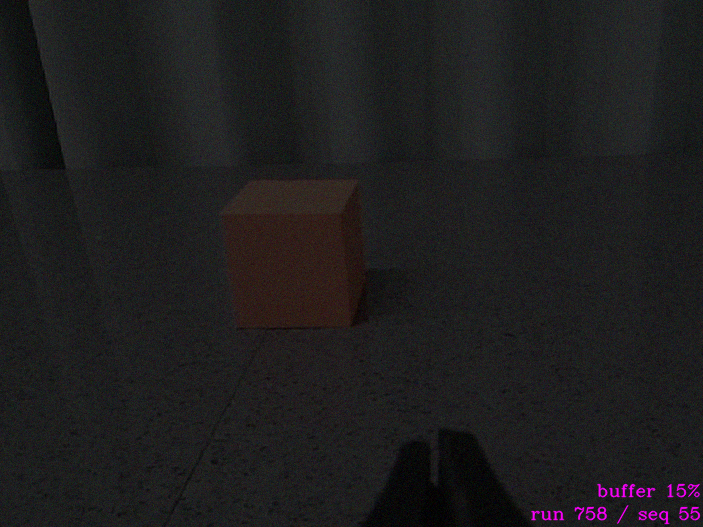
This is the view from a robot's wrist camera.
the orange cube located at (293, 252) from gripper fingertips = 26.3 cm
